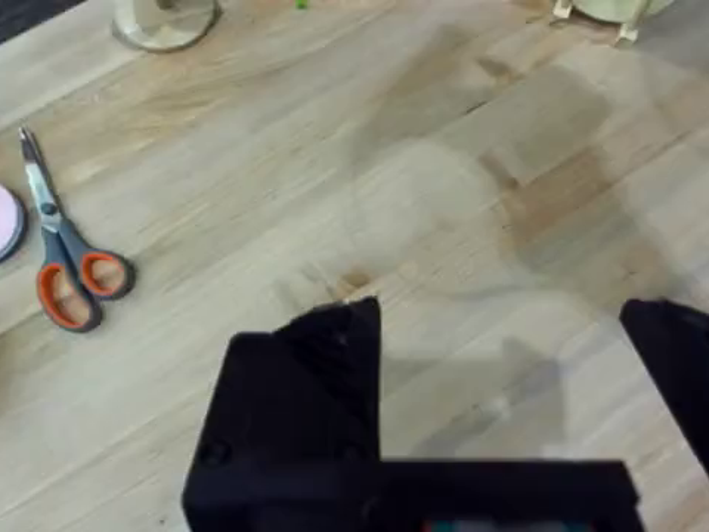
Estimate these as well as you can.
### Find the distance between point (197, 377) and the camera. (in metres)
0.468 m

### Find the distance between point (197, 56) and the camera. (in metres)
0.545 m

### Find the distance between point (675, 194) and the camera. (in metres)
0.487 m

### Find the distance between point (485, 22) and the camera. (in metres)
0.539 m

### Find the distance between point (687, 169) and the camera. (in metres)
0.492 m

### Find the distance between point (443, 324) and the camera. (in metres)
0.468 m

